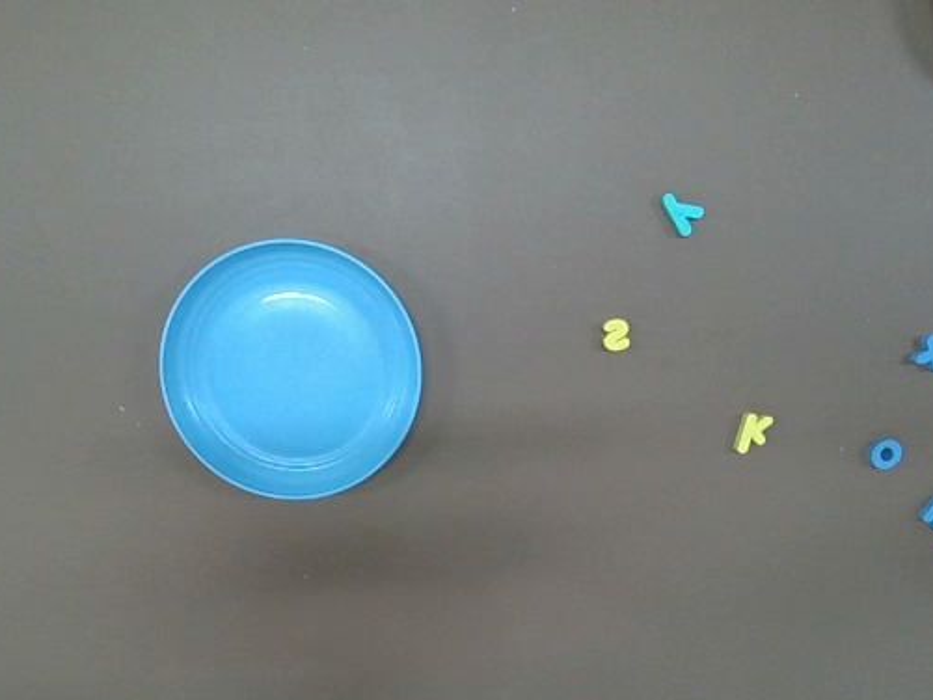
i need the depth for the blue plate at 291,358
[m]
0.559 meters.
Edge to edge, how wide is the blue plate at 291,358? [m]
0.196 meters.
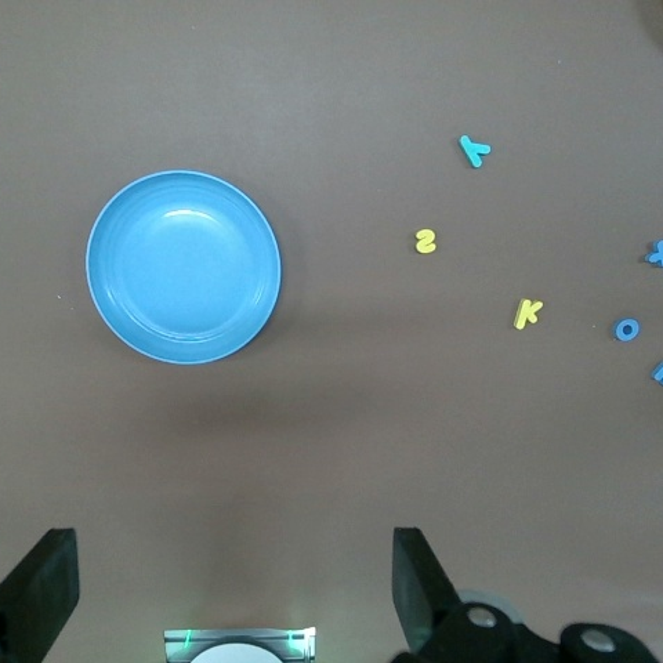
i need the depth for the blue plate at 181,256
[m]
0.558 meters.
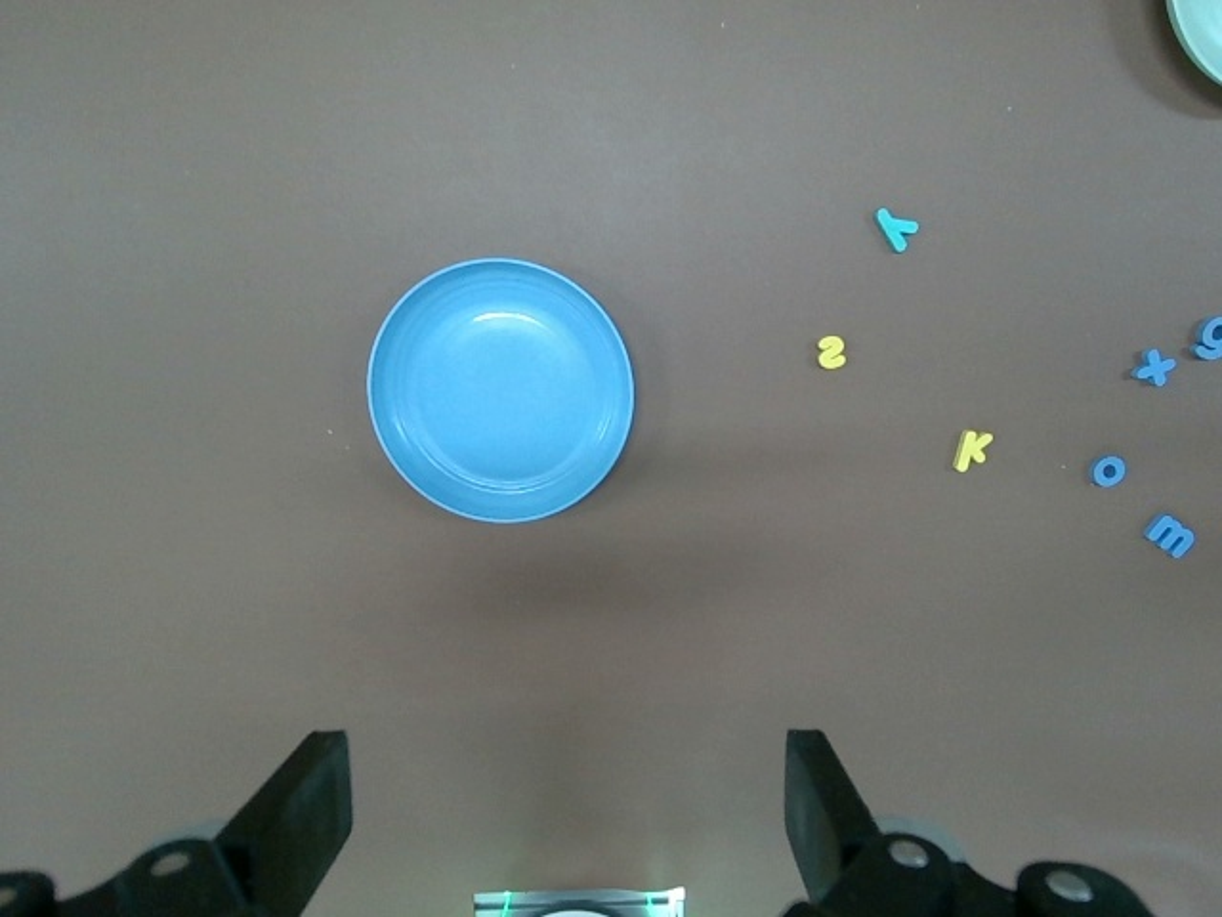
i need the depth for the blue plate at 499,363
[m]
0.562 meters.
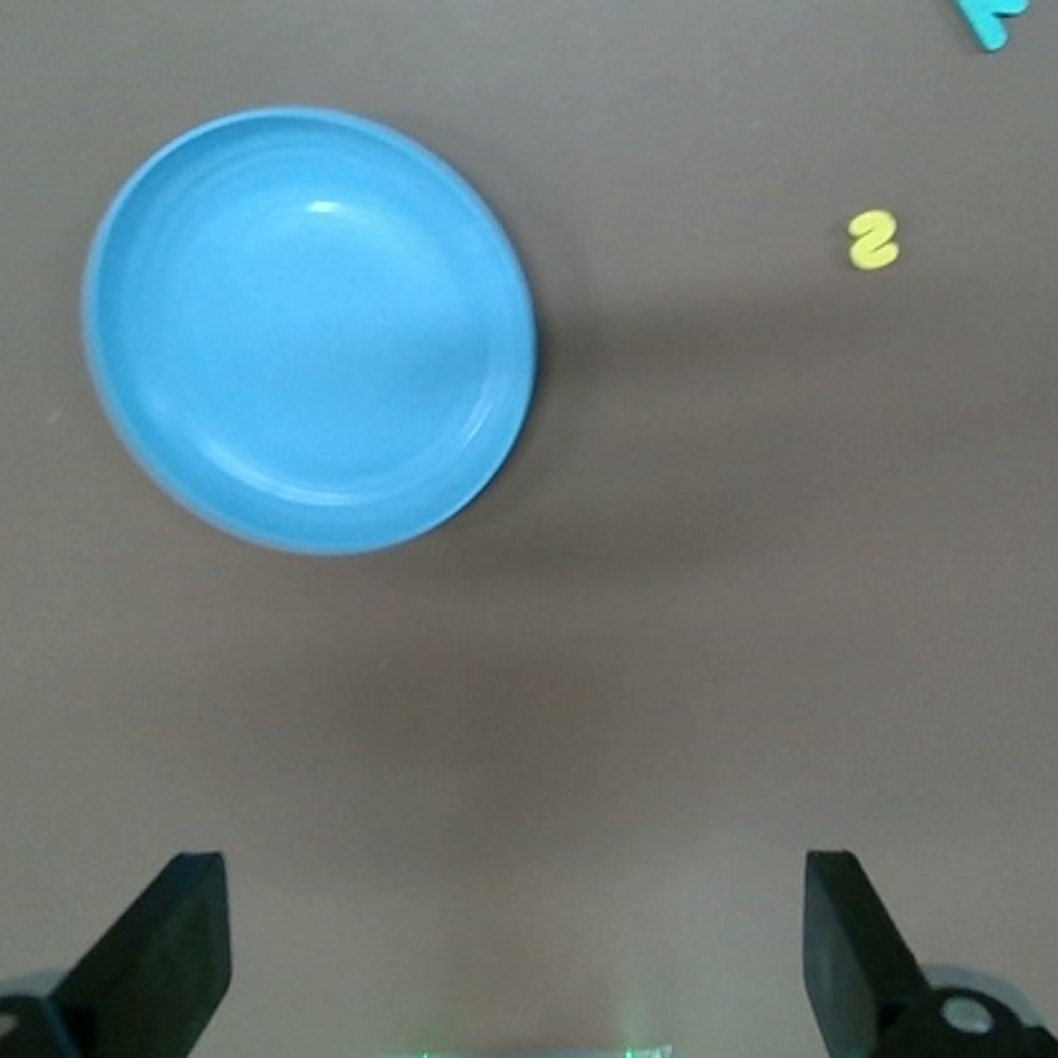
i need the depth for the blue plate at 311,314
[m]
0.444 meters.
